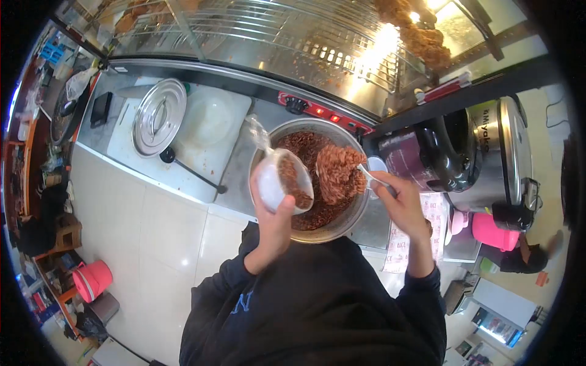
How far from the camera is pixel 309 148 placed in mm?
414

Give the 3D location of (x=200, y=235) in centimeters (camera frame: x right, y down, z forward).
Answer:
(-65.1, 39.6, 123.8)

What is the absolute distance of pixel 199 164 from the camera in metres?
0.424

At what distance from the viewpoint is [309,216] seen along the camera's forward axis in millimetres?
430

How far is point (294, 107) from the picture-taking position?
1.302ft

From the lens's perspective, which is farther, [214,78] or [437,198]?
[437,198]

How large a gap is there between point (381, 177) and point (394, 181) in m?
0.021

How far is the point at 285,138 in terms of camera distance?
393 millimetres

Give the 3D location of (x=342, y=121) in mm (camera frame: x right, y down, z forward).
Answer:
(129, -144, 421)

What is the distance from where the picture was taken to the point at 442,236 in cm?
50.2

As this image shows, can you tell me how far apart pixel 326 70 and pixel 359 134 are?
6.63 inches

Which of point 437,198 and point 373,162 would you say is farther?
point 437,198

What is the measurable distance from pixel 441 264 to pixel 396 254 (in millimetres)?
249

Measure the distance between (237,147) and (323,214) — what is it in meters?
0.260

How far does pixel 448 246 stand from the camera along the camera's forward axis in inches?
19.70

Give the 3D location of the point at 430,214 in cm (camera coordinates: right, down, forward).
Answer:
(48.0, 11.2, 50.1)

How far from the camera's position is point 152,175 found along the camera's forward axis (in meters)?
0.412

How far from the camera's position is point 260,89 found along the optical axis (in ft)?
1.471

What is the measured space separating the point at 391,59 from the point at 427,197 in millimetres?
440

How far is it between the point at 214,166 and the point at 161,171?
15.7cm
